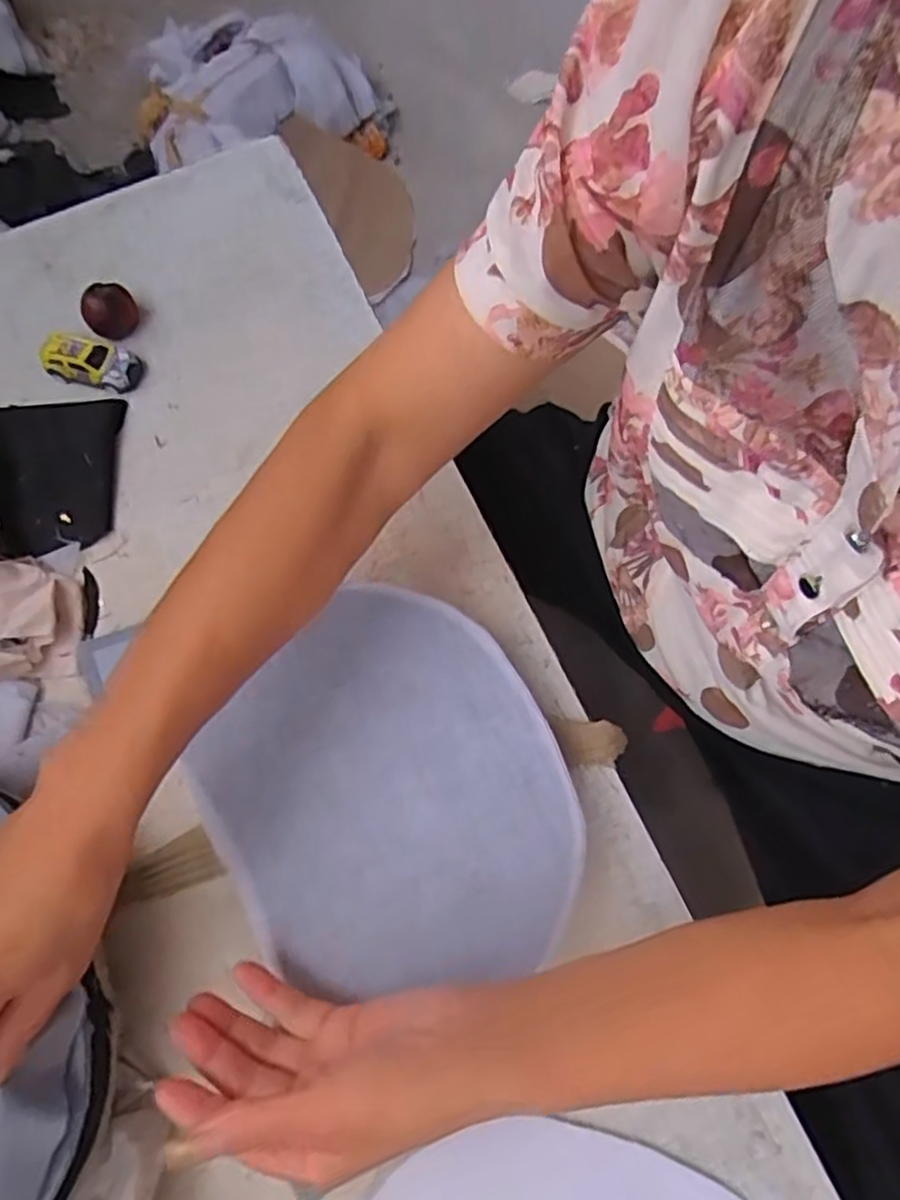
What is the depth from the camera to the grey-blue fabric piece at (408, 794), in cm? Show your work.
Edges: (342, 589), (525, 975)
Physical size parallel to the image plane ~ 22.7 cm
Apparent size = sqrt((525 - 342)**2 + (975 - 589)**2) = 427 px
Focal length ~ 730 px
Depth = focal length * physical size / apparent size = 730 * 22.7 / 427 = 38.8 cm
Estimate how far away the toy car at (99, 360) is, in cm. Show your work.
Edges: (39, 350), (144, 374)
Physical size parallel to the image plane ~ 7.3 cm
Apparent size = sqrt((144 - 39)**2 + (374 - 350)**2) = 108 px
Depth = focal length * physical size / apparent size = 730 * 7.3 / 108 = 49.3 cm
